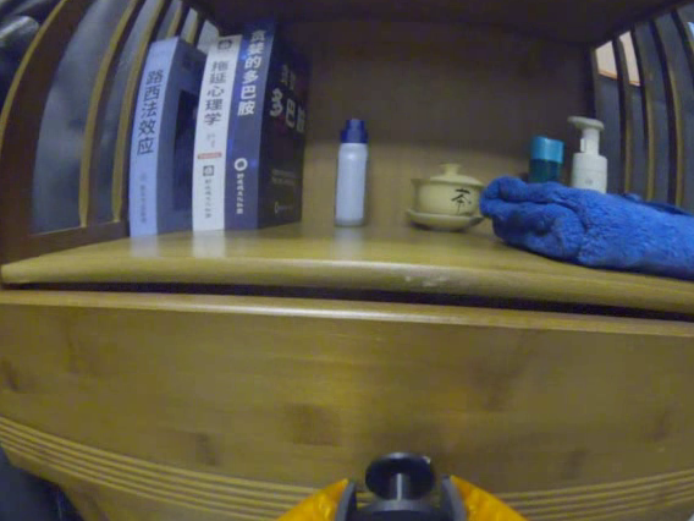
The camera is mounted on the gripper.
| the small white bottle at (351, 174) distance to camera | 40.2 cm |
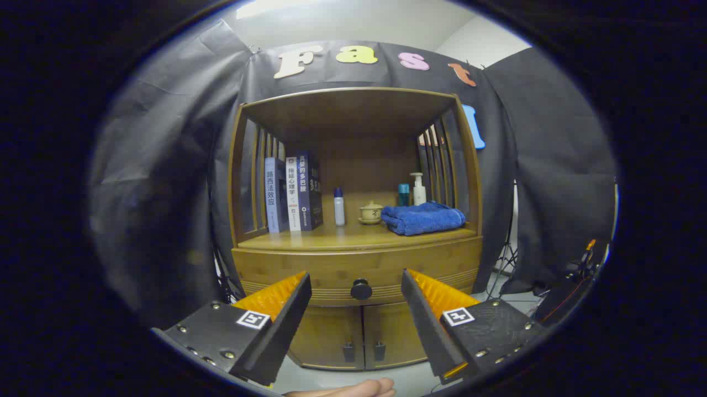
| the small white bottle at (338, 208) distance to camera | 57.3 cm |
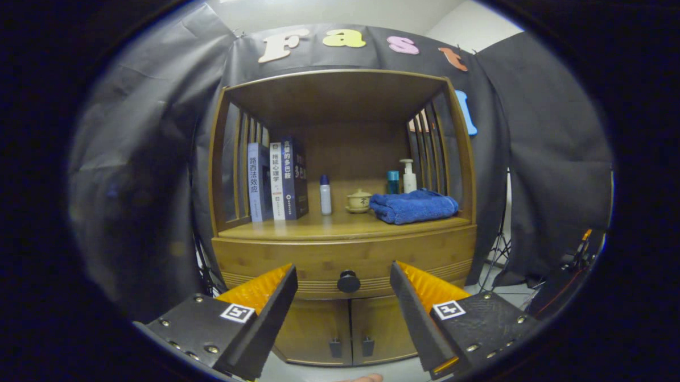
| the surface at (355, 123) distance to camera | 65.7 cm |
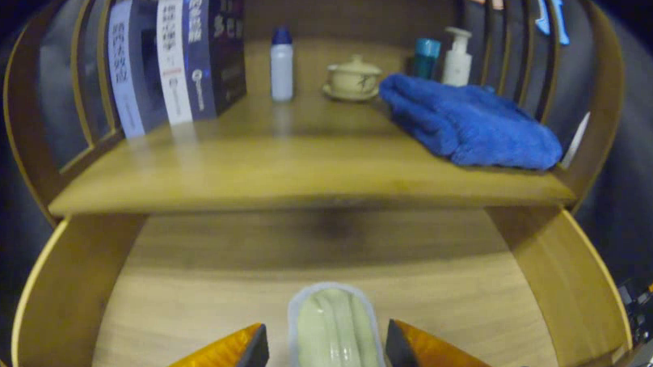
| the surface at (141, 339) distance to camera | 15.7 cm |
